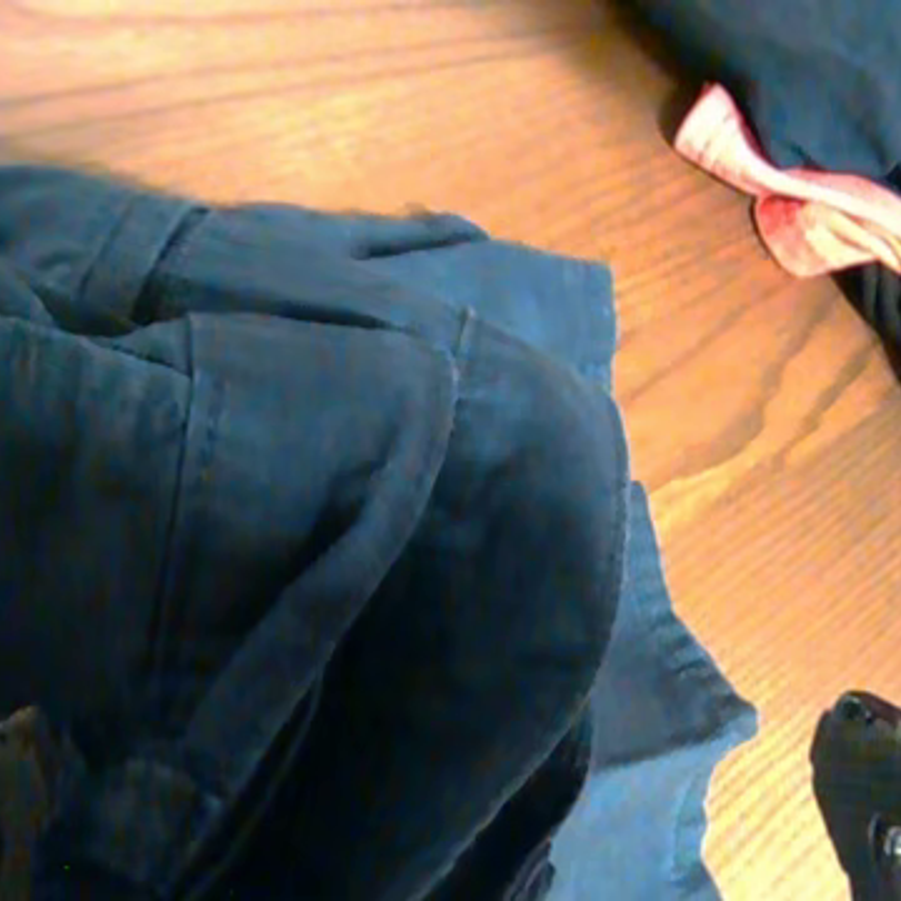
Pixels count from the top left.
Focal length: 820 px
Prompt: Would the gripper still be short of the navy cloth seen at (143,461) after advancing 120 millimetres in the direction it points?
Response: nope

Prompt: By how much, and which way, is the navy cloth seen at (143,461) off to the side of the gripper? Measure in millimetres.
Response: left 54 millimetres

